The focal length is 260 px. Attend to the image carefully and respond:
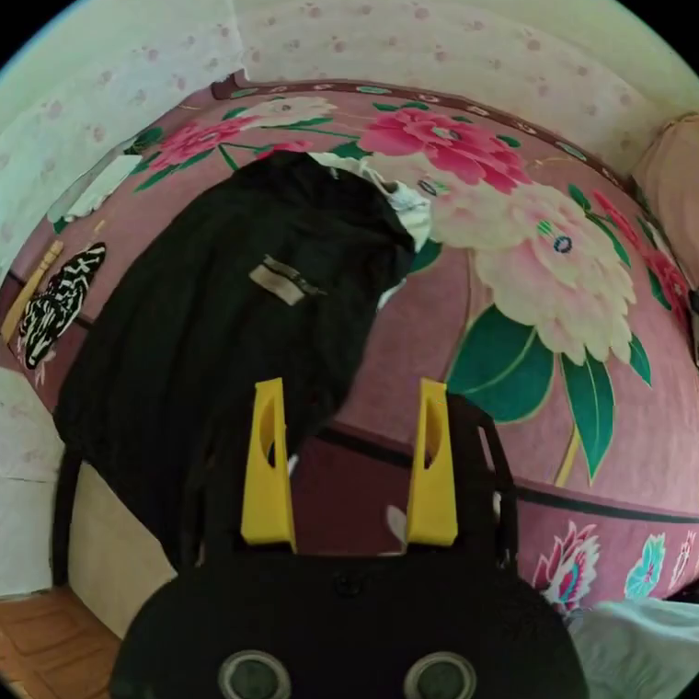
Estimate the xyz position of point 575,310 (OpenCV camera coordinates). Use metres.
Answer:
(0.347, -0.073, 0.309)

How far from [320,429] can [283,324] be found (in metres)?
0.114

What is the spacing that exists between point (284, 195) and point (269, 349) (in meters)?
0.274

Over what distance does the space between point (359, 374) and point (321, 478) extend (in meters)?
0.110

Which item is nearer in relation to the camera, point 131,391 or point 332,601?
point 332,601

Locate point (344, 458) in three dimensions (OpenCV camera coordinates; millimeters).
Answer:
(-5, 101, 228)

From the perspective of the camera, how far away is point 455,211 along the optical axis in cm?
39.7

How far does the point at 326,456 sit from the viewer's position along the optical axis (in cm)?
22.9

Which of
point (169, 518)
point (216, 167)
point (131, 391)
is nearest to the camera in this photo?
point (169, 518)

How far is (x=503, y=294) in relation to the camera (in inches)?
12.39

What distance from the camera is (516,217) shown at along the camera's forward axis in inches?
16.03

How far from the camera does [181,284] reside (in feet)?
0.968

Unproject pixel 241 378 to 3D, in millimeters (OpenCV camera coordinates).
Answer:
(-106, 26, 239)

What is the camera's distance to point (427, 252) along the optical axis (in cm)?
34.5

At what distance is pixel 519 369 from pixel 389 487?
0.201m

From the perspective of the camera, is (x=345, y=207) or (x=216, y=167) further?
(x=216, y=167)

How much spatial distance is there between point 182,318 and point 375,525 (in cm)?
31.0

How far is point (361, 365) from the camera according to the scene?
268 mm

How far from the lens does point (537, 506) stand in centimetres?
19.6

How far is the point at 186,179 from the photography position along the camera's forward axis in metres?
0.493

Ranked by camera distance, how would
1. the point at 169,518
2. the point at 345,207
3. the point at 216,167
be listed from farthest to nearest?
1. the point at 216,167
2. the point at 345,207
3. the point at 169,518

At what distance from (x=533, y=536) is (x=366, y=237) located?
0.407 metres
